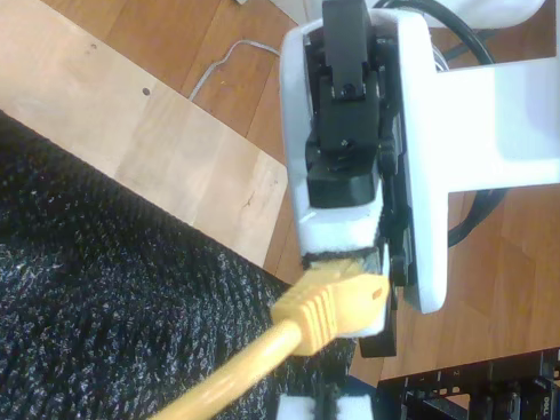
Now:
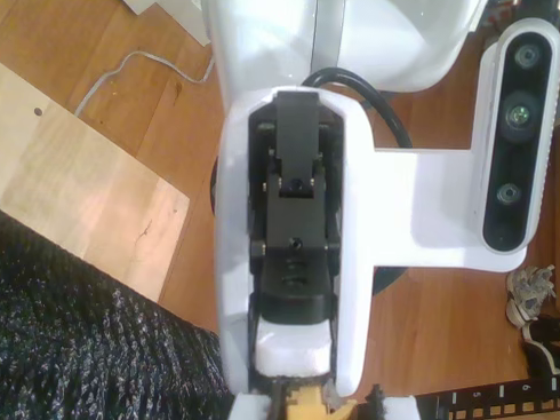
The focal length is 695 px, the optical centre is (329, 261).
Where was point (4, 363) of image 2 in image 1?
[121, 319]
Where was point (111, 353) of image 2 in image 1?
[218, 311]
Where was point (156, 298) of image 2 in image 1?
[260, 263]
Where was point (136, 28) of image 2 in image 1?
[240, 17]
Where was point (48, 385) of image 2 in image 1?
[162, 340]
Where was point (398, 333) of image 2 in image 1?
[511, 310]
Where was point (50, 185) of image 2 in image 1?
[160, 160]
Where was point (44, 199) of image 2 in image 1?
[154, 173]
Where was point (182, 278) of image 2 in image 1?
[291, 258]
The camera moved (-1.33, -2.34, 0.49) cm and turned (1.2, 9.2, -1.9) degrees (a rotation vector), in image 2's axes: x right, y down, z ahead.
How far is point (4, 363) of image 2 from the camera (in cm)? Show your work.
Same point in image 1: (121, 319)
Lens distortion: small
With the camera's turn undone = (121, 319) rotated by (-1.2, -9.2, 1.9) degrees = (-11, 329)
Shift in y = 329 - 363 = -34 px
Pixels from centre = 329 - 261 = 68 px
Depth = (focal length * move down - pixels from centre * move ahead) / shift = (695 * (-2.34) - 68 * 0.49) / (-34) = (-1626.3 - 33.32) / (-34) = -1659.62 / (-34) = 48.8 cm
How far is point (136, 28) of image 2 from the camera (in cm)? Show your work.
Same point in image 1: (240, 17)
Lens distortion: small
With the camera's turn undone = (240, 17) rotated by (-1.2, -9.2, 1.9) degrees = (133, 21)
Shift in y = 21 - 28 = -7 px, too small to triangulate
Depth by eye: about 196.1 cm
